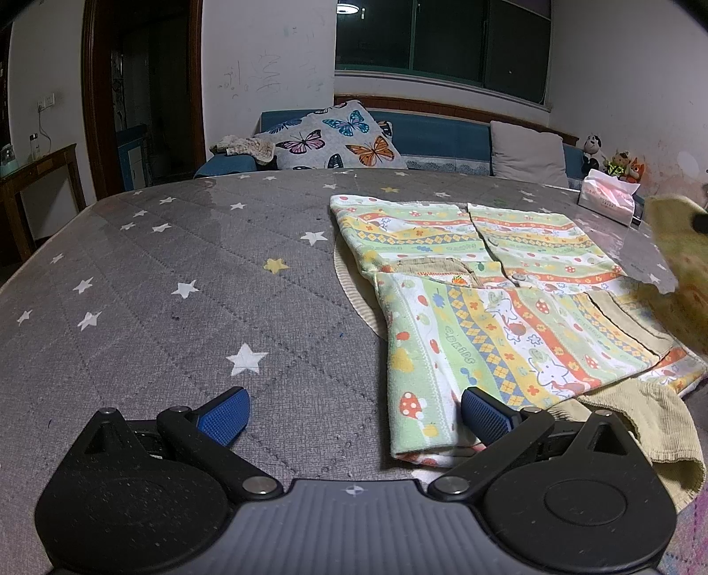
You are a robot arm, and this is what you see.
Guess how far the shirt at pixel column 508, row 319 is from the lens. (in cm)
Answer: 20.2cm.
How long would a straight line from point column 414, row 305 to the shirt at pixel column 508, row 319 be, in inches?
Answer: 2.6in.
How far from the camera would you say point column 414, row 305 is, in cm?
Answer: 19.5cm.
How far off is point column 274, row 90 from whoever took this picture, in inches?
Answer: 61.0in.
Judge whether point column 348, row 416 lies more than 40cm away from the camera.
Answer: No.
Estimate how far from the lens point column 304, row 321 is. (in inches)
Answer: 8.4in.
